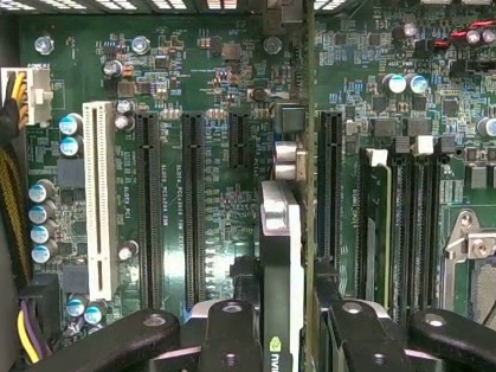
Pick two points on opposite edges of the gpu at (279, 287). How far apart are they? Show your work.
Real size ~ 1.2 cm
Edges: (261, 288), (303, 287)
Apparent size = sqrt((303 - 261)**2 + (288 - 287)**2) = 42 px
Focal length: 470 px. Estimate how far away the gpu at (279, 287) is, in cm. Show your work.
Depth = focal length * real size / apparent size = 470 * 1.2 / 42 = 13.4 cm
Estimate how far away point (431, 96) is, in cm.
21.6
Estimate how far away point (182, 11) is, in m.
0.20
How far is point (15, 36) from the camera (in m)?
0.20
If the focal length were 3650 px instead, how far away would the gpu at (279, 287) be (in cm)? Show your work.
Depth = focal length * real size / apparent size = 3650 * 1.2 / 42 = 104.3 cm
